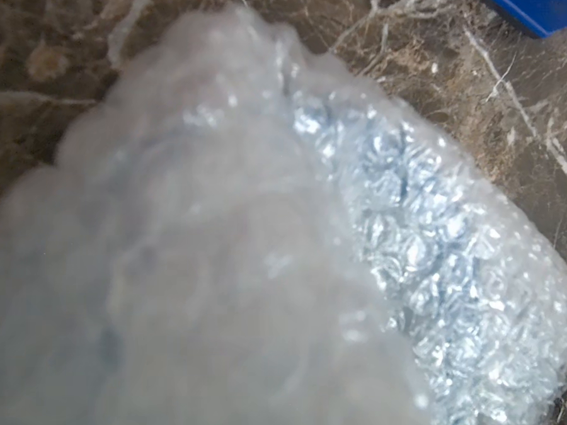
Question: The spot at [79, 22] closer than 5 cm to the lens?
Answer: No.

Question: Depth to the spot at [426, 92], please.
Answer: Looking through the camera, the spot at [426, 92] is about 17.2 cm away.

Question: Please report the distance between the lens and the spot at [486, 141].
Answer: The camera is separated from the spot at [486, 141] by 19.7 cm.

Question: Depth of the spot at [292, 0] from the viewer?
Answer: Measured from the camera, the spot at [292, 0] is 13.6 cm away.

